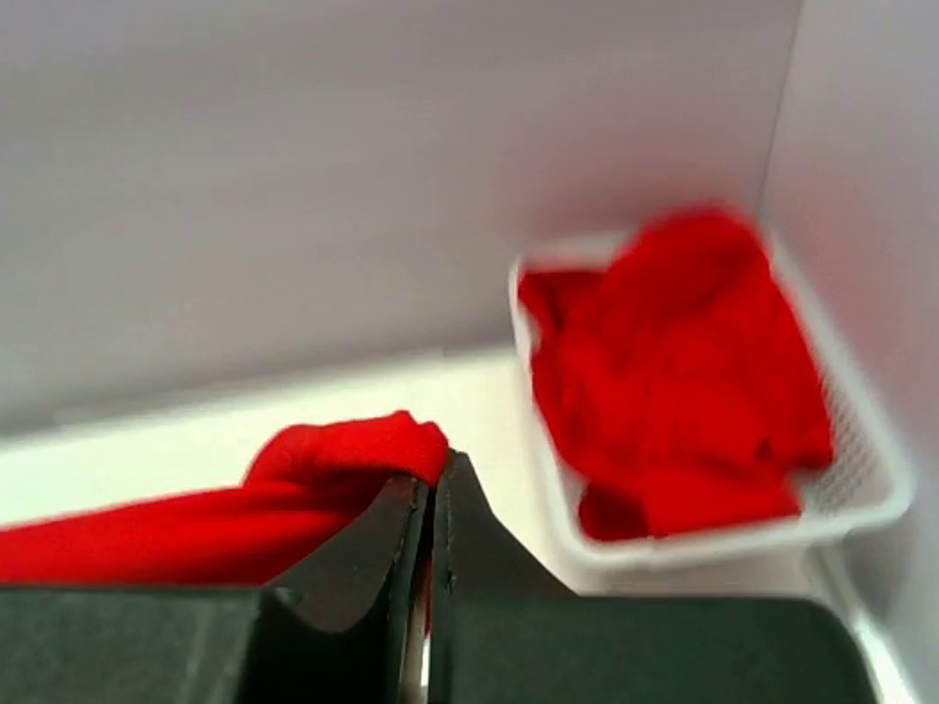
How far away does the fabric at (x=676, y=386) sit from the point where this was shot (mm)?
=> It's about 651 millimeters away.
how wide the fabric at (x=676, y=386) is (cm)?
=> My estimate is 23.8 centimeters.
